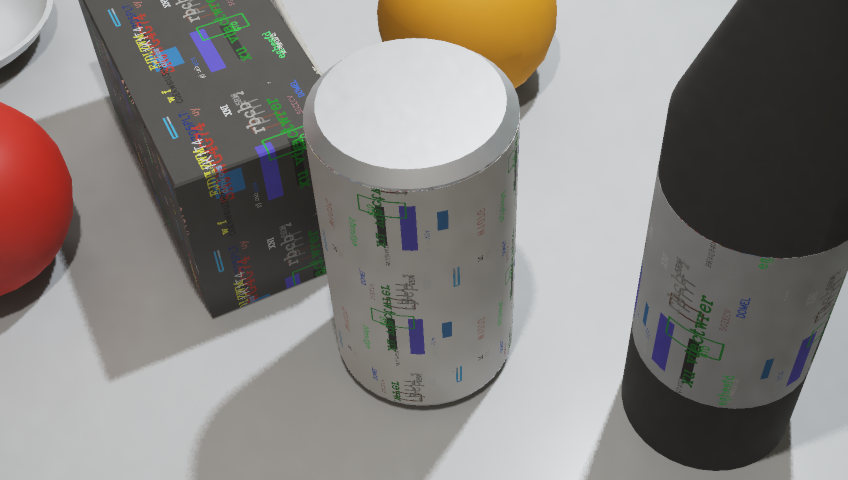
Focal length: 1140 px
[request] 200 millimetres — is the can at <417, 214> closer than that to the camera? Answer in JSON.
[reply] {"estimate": false}
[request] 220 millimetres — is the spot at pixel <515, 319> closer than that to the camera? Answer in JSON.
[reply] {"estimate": false}
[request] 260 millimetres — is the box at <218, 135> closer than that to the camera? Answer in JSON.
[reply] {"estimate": false}
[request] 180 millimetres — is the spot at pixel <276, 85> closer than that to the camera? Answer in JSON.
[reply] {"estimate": false}
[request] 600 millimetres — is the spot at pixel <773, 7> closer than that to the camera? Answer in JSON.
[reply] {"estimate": true}
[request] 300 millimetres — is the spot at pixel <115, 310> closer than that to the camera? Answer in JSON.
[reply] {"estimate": false}
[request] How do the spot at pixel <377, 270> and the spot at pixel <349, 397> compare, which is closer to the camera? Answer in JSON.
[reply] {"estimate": "spot at pixel <377, 270>"}
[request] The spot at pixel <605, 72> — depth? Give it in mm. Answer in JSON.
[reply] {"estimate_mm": 531}
